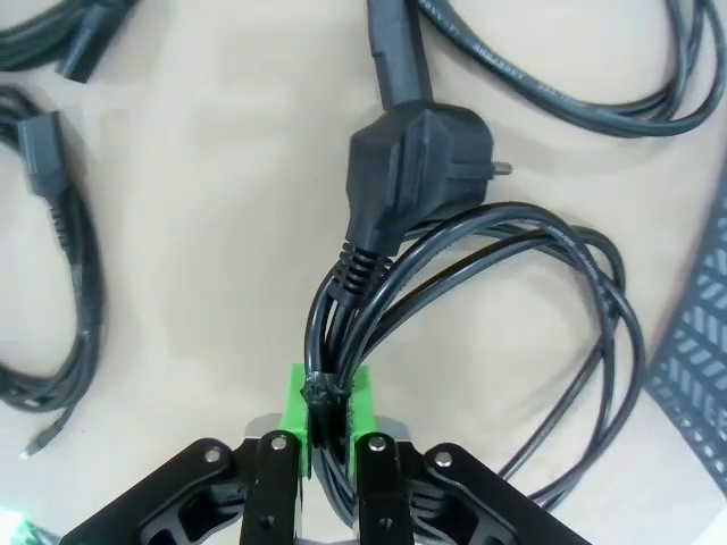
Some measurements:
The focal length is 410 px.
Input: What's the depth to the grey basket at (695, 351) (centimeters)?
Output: Roughly 16.5 centimeters.
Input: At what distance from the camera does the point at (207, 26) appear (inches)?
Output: Looks like 5.0 inches.
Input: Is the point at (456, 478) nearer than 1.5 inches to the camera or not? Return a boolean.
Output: false
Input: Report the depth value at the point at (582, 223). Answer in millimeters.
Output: About 165 millimeters from the camera.
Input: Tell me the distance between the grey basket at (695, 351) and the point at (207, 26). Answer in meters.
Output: ~0.270 meters
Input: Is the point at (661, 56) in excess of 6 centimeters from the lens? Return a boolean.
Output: true
